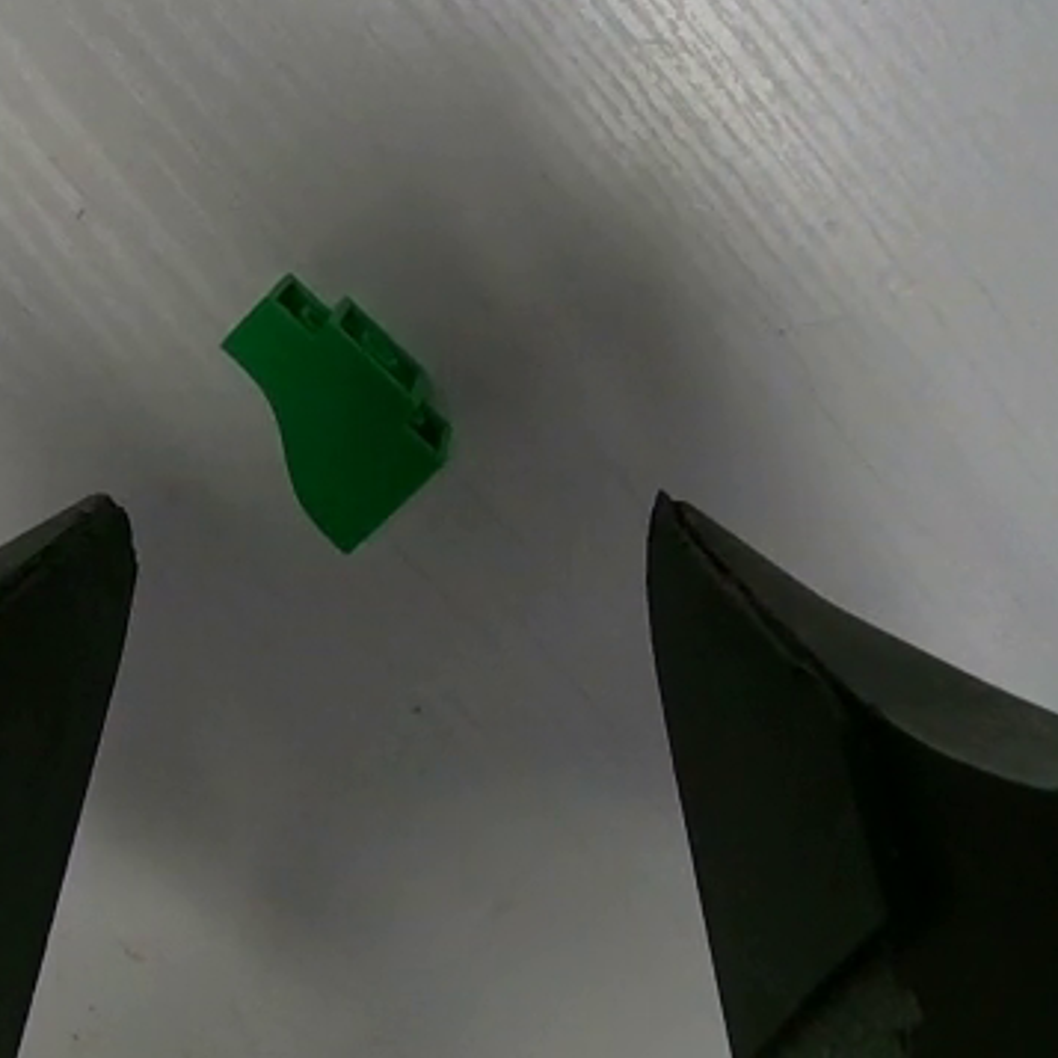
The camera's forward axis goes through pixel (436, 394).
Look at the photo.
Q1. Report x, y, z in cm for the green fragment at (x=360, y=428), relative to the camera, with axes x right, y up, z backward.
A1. -1.0, -0.4, -15.0

